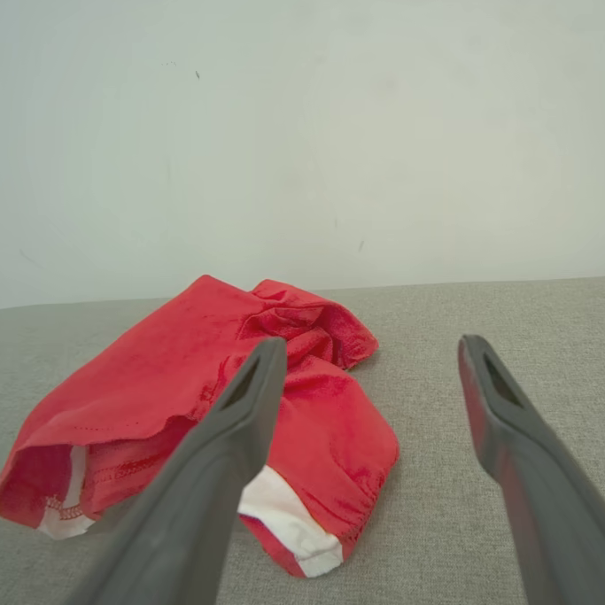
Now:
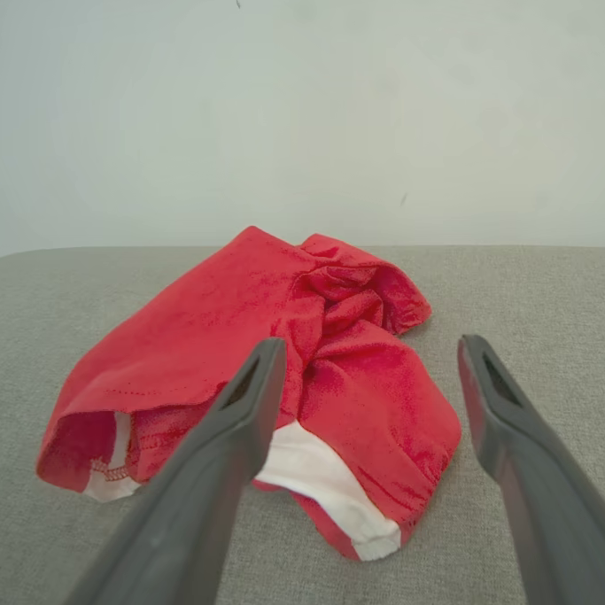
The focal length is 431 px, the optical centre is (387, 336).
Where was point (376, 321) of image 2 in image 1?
[325, 356]
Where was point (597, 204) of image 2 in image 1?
[537, 241]
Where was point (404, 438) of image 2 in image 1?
[344, 459]
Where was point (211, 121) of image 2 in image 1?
[174, 181]
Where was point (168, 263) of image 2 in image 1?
[132, 315]
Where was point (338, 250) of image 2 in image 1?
[286, 293]
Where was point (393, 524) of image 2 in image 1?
[334, 538]
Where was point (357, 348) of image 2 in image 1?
[302, 380]
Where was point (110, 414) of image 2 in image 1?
[66, 452]
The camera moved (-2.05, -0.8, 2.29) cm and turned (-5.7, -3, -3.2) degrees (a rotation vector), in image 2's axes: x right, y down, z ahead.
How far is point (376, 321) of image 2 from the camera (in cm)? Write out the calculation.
Same point in image 1: (325, 356)
Lens distortion: small
Without the rotation = (325, 356) rotated by (5.7, 3, 3.2) degrees = (348, 310)
Parallax in x = 348 - 376 = -28 px
Pixels from centre = 348 - 387 = -39 px
Depth = (focal length * move right - pixels from centre * move ahead) / parallax = (431 * (-2.05) - (-39) * 2.29) / (-28) = (-883.55 - (-89.31)) / (-28) = -794.24 / (-28) = 28.4 cm
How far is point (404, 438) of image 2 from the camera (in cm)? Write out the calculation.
Same point in image 1: (344, 459)
Lens distortion: small
Without the rotation = (344, 459) rotated by (5.7, 3, 3.2) degrees = (362, 411)
Parallax in x = 362 - 404 = -42 px
Pixels from centre = 362 - 387 = -25 px
Depth = (focal length * move right - pixels from centre * move ahead) / parallax = (431 * (-2.05) - (-25) * 2.29) / (-42) = (-883.55 - (-57.25)) / (-42) = -826.3 / (-42) = 19.7 cm
